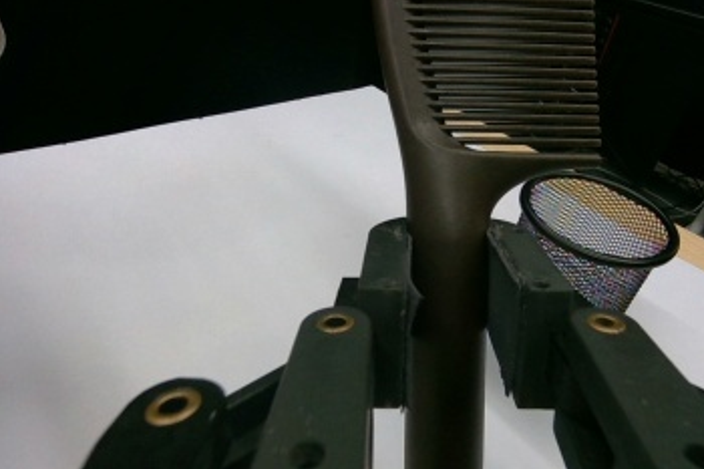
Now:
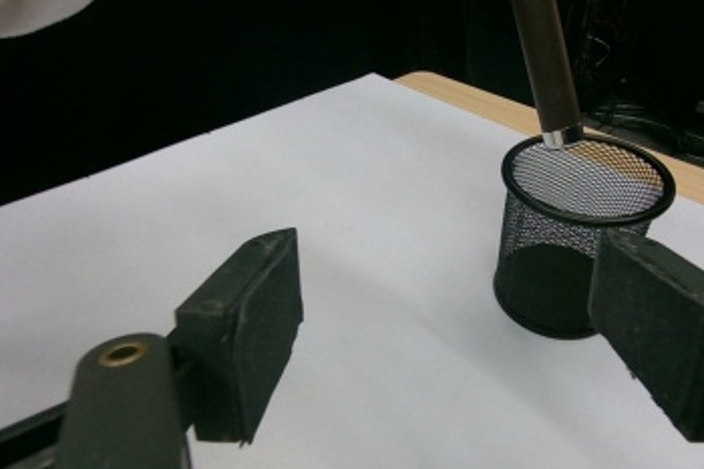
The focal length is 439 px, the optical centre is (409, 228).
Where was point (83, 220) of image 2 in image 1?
[60, 188]
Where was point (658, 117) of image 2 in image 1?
[619, 170]
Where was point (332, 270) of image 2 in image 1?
[329, 275]
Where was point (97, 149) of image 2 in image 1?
[62, 115]
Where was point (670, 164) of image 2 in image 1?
hidden
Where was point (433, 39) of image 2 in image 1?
hidden
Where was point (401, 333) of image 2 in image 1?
hidden
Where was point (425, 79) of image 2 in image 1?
hidden
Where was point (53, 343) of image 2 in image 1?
[19, 316]
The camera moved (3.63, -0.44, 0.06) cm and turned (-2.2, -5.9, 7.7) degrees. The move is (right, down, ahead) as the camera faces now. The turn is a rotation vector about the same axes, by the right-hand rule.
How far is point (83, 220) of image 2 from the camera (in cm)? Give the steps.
Match in image 1: (60, 188)
Lens distortion: small
Without the rotation = (60, 188) rotated by (2.2, 5.9, -7.7) degrees = (125, 215)
Shift in x = 125 - 83 = 42 px
Pixels from centre = 125 - 409 = -284 px
Depth = (focal length × move right - pixels from centre × move ahead) / shift = (439 × 3.63 - (-284) × 0.06) / 42 = (1593.57 - (-17.04)) / 42 = 1610.61 / 42 = 38.3 cm
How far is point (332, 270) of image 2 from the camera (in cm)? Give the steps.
Match in image 1: (329, 275)
Lens distortion: small
Without the rotation = (329, 275) rotated by (2.2, 5.9, -7.7) degrees = (381, 265)
Shift in x = 381 - 332 = 49 px
Pixels from centre = 381 - 409 = -28 px
Depth = (focal length × move right - pixels from centre × move ahead) / shift = (439 × 3.63 - (-28) × 0.06) / 49 = (1593.57 - (-1.68)) / 49 = 1595.25 / 49 = 32.6 cm
